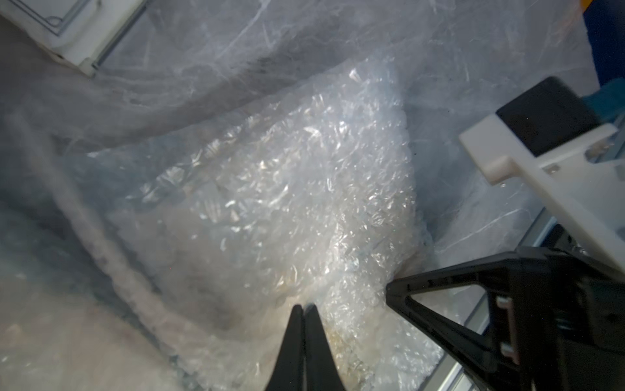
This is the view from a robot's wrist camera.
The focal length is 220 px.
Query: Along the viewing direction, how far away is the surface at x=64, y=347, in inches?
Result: 3.0 inches
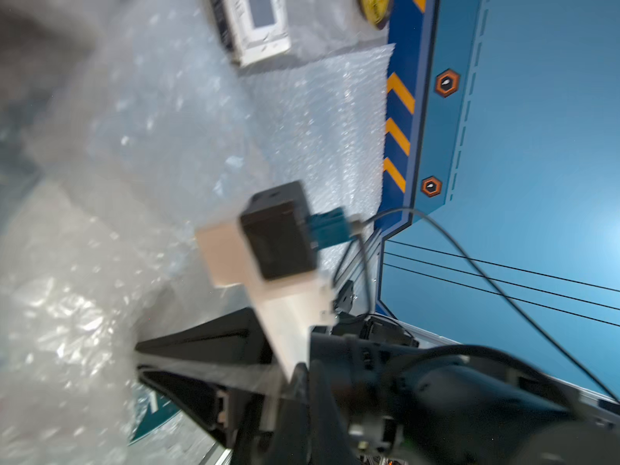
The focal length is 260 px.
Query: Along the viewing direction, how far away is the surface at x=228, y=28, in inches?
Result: 6.6 inches
